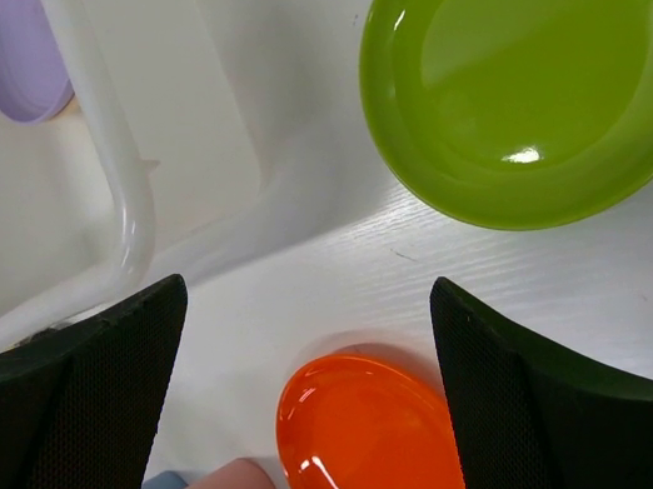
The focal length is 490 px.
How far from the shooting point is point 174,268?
398 millimetres

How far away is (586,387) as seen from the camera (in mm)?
69

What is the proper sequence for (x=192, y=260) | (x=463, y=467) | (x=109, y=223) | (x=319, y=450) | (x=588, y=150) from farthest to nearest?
(x=109, y=223) > (x=192, y=260) > (x=319, y=450) > (x=588, y=150) > (x=463, y=467)

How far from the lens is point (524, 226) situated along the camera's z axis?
22.3cm

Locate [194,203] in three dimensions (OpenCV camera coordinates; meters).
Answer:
(-0.072, -0.023, 0.269)

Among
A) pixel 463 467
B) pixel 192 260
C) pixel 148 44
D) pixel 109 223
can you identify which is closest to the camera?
pixel 463 467

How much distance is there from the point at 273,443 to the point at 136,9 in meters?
0.31

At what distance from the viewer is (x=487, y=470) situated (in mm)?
98

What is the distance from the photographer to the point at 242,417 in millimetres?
390

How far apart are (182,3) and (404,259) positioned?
8.75 inches

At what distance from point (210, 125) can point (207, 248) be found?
0.353 feet

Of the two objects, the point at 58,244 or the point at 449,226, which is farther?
the point at 58,244

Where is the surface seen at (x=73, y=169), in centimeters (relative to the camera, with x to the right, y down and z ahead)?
(-23.6, -7.0, 45.1)

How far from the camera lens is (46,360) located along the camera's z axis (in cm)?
8.3

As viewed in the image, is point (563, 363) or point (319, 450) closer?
point (563, 363)

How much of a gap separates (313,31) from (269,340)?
0.685 ft

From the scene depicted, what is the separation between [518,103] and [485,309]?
5.64 inches

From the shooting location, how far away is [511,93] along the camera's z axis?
8.77 inches

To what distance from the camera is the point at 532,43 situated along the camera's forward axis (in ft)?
0.70

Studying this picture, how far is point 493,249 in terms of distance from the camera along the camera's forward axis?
0.25 m

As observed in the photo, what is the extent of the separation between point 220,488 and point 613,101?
1.145 feet

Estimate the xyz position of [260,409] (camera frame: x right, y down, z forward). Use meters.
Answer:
(-0.050, 0.124, 0.375)
